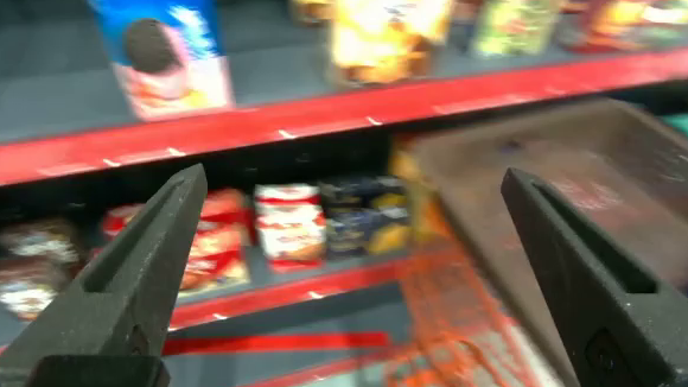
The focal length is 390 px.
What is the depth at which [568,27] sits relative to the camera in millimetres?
524

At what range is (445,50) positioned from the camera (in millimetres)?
504

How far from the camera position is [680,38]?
55.9cm

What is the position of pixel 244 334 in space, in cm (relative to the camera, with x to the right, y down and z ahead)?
(-26.2, 37.1, 101.5)

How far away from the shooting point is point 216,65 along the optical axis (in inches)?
14.41

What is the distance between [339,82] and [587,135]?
16.03 inches

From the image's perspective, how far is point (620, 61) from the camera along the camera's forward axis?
0.54m

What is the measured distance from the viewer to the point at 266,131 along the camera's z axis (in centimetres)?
43.5

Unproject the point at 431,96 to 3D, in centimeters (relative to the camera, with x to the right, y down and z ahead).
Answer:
(10.7, -11.9, 47.9)

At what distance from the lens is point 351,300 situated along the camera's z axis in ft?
3.58

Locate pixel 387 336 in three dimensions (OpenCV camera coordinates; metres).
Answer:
(0.116, 0.384, 1.047)

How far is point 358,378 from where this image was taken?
1029mm

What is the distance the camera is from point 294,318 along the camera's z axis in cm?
104.9
